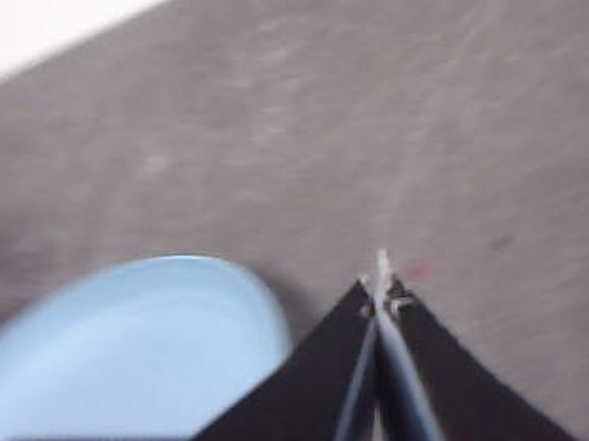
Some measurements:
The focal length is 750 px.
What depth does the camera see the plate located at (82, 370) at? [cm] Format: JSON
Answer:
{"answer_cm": 36.2}
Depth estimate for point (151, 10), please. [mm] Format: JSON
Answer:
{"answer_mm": 751}
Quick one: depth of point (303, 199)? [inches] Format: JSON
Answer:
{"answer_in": 15.1}
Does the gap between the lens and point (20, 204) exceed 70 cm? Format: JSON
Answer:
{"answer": false}
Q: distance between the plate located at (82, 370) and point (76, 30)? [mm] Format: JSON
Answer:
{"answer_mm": 521}
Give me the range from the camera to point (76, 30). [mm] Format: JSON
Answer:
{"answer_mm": 793}
